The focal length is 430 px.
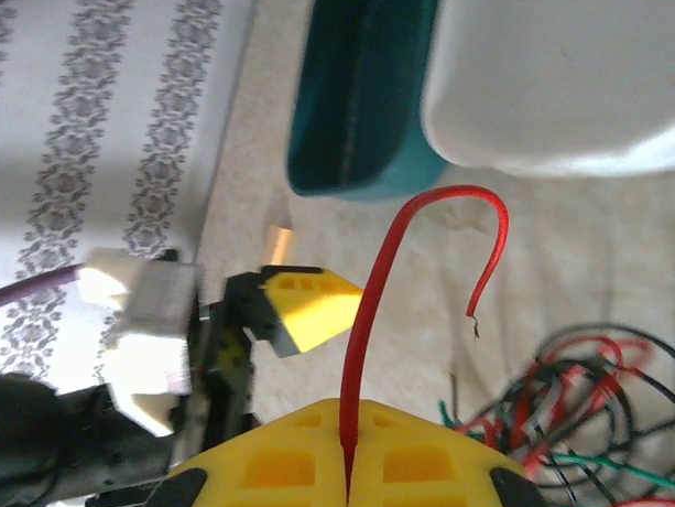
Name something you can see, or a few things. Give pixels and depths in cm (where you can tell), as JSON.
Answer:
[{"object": "white tray", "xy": [573, 77], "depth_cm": 27.3}, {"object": "single red cable", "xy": [369, 309]}]

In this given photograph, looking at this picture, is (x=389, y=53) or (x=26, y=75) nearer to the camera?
(x=389, y=53)

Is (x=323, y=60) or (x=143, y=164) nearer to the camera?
(x=323, y=60)

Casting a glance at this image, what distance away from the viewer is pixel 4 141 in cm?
61.1

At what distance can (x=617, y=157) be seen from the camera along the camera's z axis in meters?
0.191

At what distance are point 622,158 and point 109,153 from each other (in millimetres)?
711

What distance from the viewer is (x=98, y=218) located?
697 mm

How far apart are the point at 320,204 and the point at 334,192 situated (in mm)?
131

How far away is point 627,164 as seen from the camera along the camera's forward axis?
0.209m

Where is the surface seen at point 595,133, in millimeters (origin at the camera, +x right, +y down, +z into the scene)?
(154, -71, 256)

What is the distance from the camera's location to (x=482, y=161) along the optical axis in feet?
0.790

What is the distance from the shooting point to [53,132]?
643 mm

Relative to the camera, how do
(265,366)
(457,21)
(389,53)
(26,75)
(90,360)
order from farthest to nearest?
(90,360) → (26,75) → (265,366) → (389,53) → (457,21)

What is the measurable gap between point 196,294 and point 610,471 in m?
0.227

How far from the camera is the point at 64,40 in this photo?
63.4 centimetres

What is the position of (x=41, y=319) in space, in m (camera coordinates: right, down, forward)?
(-0.461, 0.102, 0.670)

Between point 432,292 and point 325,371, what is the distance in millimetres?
143

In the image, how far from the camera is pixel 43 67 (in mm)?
624
